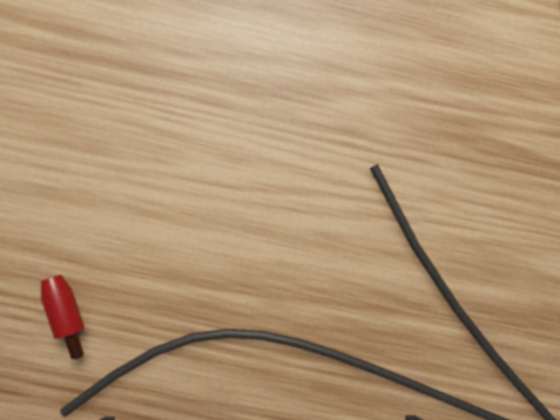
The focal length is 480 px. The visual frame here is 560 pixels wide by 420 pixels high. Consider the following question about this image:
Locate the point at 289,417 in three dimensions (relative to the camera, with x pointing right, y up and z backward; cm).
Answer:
(0.4, -9.1, -20.8)

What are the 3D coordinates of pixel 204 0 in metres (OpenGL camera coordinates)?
(-0.031, 0.085, -0.201)

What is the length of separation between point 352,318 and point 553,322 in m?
0.090

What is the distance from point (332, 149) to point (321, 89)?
0.025 meters

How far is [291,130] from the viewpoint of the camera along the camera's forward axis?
0.205 meters

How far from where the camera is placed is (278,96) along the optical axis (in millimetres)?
204

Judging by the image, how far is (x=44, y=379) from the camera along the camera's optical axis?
0.660 ft

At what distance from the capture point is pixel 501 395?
21.3 centimetres

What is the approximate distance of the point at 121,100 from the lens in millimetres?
200

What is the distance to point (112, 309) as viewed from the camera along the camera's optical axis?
20.2 centimetres

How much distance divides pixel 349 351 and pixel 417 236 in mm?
58

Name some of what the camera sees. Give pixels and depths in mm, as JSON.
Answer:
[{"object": "plug", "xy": [62, 313], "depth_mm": 189}]

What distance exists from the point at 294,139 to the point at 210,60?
0.047m

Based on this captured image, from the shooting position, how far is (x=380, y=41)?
20.6cm

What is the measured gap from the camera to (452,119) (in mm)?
209
